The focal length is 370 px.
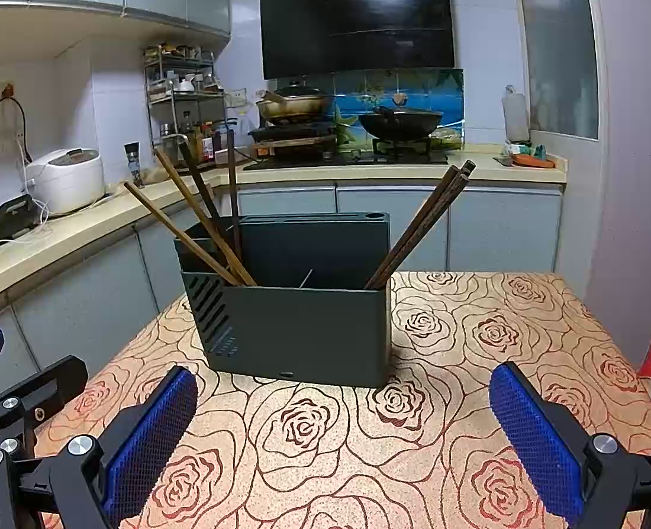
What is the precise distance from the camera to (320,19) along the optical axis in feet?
4.362

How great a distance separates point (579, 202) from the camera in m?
0.844

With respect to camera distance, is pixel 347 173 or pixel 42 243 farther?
pixel 347 173

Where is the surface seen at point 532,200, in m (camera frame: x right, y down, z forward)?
(0.648, -0.202, 1.001)

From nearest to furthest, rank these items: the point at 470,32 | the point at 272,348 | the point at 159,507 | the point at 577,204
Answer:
the point at 159,507
the point at 272,348
the point at 577,204
the point at 470,32

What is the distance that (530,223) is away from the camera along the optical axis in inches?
40.56

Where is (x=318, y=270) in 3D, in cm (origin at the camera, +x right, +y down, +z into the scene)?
(-0.7, 0.6, 36.4)

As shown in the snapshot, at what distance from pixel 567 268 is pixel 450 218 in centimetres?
41.3

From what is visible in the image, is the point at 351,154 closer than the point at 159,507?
No

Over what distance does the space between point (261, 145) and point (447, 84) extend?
0.863 meters

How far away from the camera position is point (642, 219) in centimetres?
67.2

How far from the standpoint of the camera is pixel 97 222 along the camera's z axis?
0.770m

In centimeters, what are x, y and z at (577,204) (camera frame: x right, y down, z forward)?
(72.3, -17.6, 85.7)

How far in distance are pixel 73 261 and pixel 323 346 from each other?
2.225ft

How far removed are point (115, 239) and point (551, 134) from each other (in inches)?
55.52

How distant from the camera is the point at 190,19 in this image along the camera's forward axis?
4.071ft

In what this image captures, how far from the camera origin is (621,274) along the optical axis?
2.434 ft

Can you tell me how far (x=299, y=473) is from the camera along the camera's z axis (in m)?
0.264

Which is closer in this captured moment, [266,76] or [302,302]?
[302,302]

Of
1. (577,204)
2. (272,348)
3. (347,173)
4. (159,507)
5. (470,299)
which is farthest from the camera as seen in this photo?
(347,173)

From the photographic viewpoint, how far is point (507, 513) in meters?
0.196

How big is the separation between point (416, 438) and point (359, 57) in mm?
1496

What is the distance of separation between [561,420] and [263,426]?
293mm
